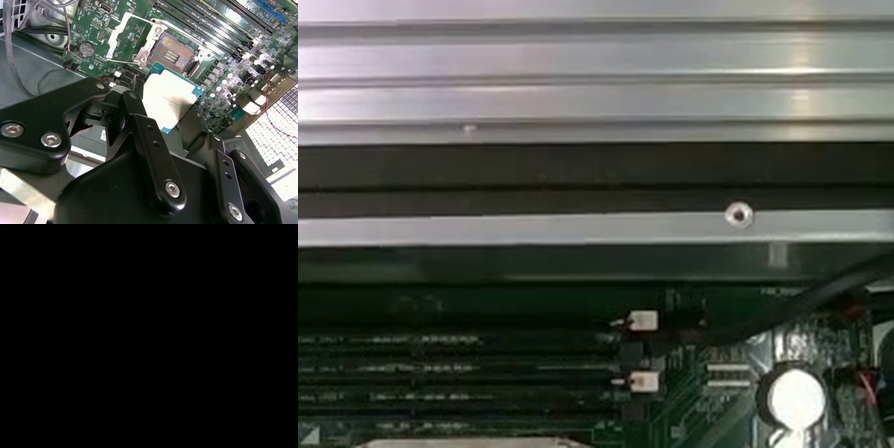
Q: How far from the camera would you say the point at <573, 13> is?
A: roughly 343 millimetres
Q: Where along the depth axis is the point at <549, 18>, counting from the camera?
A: roughly 342 millimetres
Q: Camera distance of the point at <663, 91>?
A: roughly 340 millimetres
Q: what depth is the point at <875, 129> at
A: roughly 343 millimetres
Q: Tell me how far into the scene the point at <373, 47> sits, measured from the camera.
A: roughly 333 millimetres
